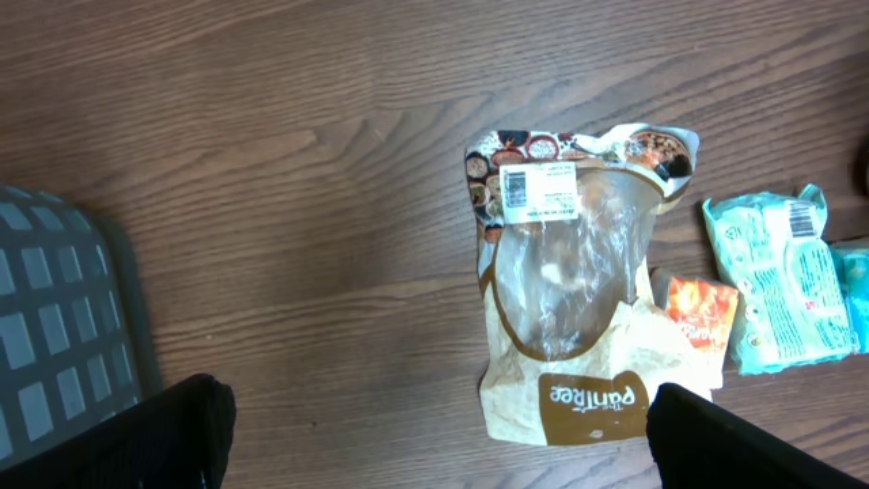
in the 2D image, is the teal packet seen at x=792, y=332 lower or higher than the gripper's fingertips Higher.
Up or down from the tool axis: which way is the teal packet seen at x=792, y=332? down
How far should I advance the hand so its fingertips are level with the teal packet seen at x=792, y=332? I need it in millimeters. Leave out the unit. 165
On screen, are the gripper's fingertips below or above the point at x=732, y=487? Above.
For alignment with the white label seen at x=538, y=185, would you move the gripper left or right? right
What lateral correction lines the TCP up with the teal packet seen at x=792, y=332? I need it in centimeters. right: 23.7
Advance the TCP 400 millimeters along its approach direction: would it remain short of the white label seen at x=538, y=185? No.
